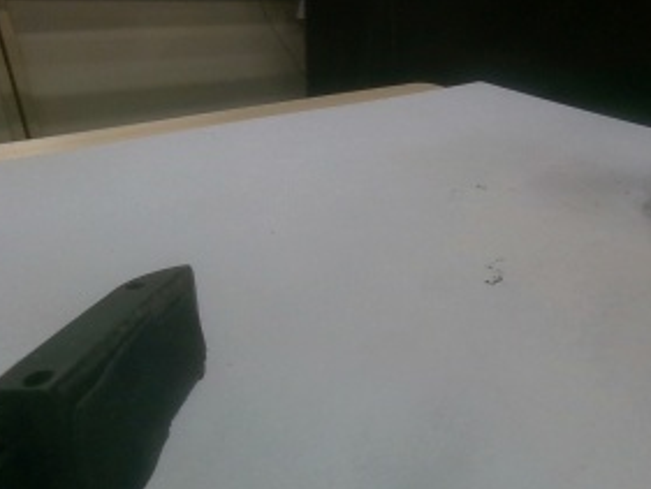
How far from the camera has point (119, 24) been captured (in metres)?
1.463

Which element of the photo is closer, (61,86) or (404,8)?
(404,8)

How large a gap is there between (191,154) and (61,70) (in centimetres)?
123.8

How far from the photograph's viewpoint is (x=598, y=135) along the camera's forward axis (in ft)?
1.688

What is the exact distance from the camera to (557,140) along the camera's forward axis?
49.6 centimetres

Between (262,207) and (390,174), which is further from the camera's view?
(390,174)

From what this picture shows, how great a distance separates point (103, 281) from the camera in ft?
0.850

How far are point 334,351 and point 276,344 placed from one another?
25 millimetres

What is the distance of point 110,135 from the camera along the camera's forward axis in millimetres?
475

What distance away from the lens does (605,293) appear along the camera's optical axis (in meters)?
0.260

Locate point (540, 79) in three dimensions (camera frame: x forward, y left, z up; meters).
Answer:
(0.901, -0.402, 0.307)

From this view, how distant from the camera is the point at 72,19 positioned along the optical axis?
54.58 inches

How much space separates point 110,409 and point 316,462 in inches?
4.52

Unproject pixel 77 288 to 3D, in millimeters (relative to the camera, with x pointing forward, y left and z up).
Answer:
(252, 117, -21)

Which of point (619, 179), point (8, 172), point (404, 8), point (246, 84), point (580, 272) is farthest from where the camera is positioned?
point (246, 84)

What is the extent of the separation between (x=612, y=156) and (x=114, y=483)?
1.681ft

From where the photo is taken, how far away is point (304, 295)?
25.1cm

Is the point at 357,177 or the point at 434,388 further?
the point at 357,177

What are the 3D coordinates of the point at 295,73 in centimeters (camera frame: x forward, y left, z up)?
(191.4, 10.7, 64.1)

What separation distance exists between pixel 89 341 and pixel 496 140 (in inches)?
18.74

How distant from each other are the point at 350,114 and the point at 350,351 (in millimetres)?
360

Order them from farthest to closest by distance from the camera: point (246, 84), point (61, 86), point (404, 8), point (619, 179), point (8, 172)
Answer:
point (246, 84)
point (61, 86)
point (404, 8)
point (619, 179)
point (8, 172)

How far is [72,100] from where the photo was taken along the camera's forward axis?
1.475 metres
